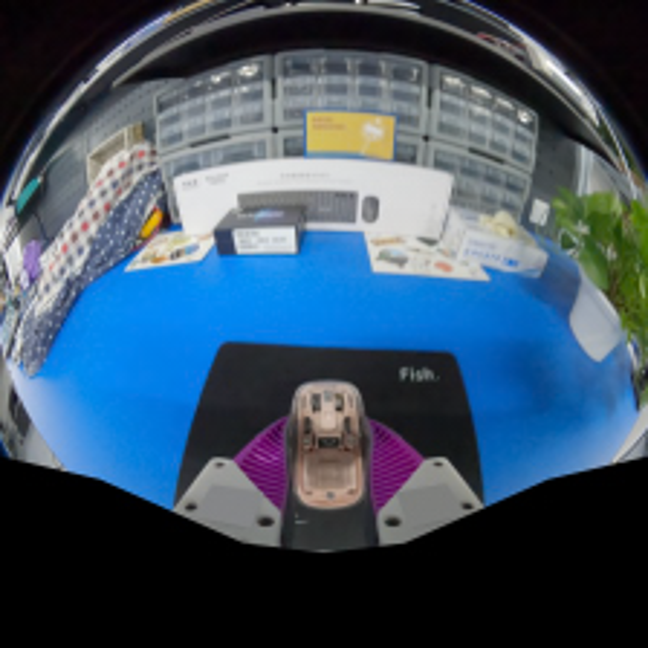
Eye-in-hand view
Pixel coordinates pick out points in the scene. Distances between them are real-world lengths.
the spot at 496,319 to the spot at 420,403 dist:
0.190 m
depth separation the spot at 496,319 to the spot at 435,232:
0.148 m
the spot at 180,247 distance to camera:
0.442 m
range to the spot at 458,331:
0.286 m
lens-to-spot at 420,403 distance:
0.219 m
